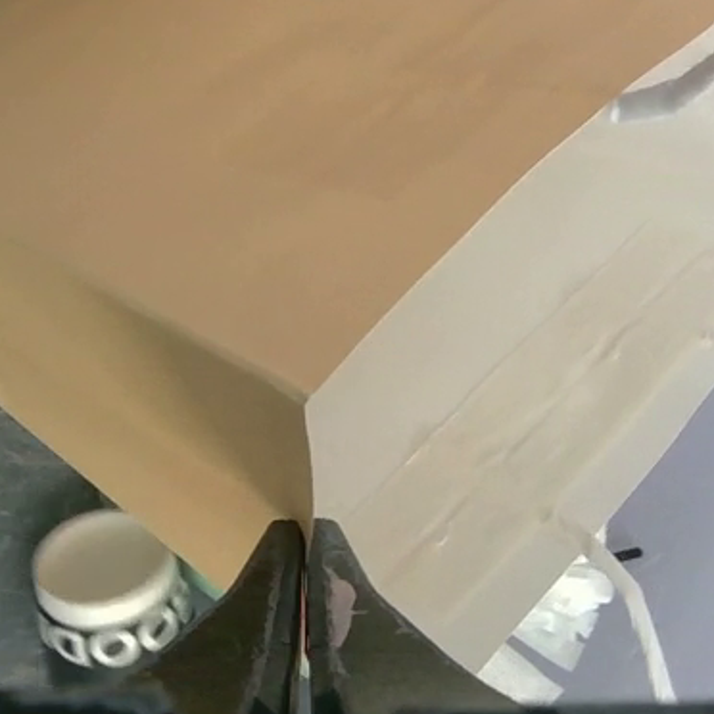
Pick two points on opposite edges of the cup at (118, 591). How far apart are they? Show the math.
Real size ≈ 6.2 cm
Endpoints: (39, 611), (180, 576)
Size in the image = √((180 − 39)² + (611 − 576)²) = 145 px
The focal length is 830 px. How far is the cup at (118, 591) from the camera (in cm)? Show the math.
Depth = focal length × real size ÷ size in the image = 830 × 6.2 ÷ 145 = 35.5 cm
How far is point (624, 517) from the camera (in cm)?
80.0
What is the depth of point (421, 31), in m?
0.152
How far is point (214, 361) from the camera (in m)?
0.120
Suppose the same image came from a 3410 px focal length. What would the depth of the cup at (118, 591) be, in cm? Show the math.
Depth = focal length × real size ÷ size in the image = 3410 × 6.2 ÷ 145 = 145.8 cm
